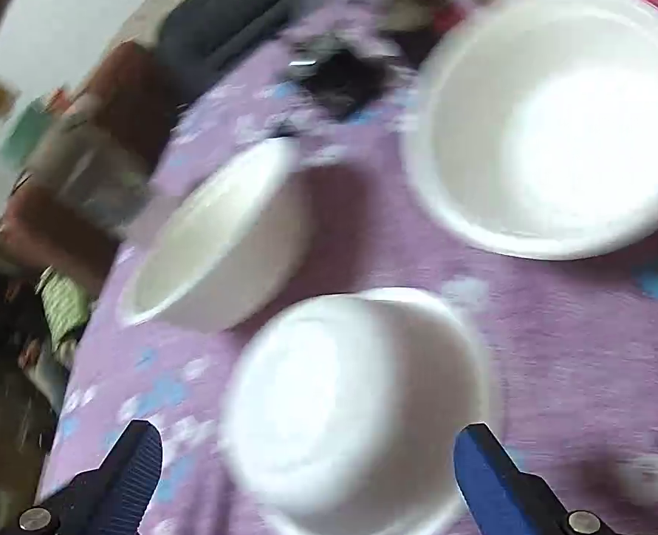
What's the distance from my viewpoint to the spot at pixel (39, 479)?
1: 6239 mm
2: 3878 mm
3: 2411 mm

3: 2411 mm

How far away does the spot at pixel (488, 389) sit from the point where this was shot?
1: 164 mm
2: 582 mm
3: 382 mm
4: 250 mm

1: 164 mm

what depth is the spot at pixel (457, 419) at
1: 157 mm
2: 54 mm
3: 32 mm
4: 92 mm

1: 157 mm

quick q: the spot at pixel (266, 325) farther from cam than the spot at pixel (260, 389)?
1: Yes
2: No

1: Yes

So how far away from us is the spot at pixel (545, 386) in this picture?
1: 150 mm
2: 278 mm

1: 150 mm

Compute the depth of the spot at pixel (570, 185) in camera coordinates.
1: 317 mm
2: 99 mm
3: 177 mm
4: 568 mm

3: 177 mm

